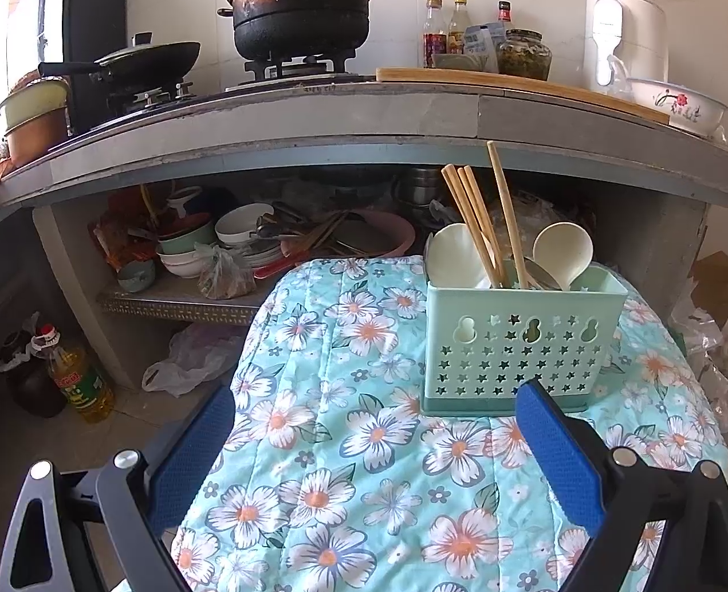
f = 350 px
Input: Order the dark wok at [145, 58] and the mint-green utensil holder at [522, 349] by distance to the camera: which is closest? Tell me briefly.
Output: the mint-green utensil holder
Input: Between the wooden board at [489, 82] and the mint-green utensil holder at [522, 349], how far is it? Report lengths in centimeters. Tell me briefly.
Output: roughly 32.0 cm
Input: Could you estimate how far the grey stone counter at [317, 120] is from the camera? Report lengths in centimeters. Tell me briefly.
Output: Depth: 40.5 cm.
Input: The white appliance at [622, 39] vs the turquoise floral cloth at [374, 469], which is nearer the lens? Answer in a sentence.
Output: The turquoise floral cloth is closest.
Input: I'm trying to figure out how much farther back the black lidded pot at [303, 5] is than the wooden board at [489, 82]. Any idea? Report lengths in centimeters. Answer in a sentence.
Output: That's about 8.1 cm.
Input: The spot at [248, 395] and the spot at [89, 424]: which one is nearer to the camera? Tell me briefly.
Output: Closer: the spot at [248, 395]
